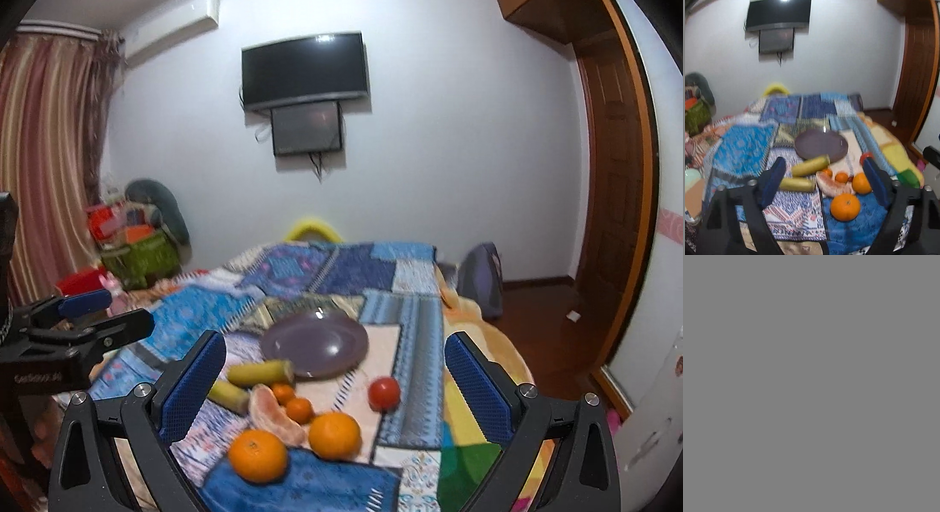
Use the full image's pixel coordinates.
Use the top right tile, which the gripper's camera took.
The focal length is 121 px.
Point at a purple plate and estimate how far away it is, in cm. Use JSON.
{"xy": [821, 145], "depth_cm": 44.4}
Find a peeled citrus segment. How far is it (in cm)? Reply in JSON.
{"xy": [832, 184], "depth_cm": 27.8}
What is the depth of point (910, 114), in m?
1.747
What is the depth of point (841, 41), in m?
1.275
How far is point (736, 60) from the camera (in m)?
0.955
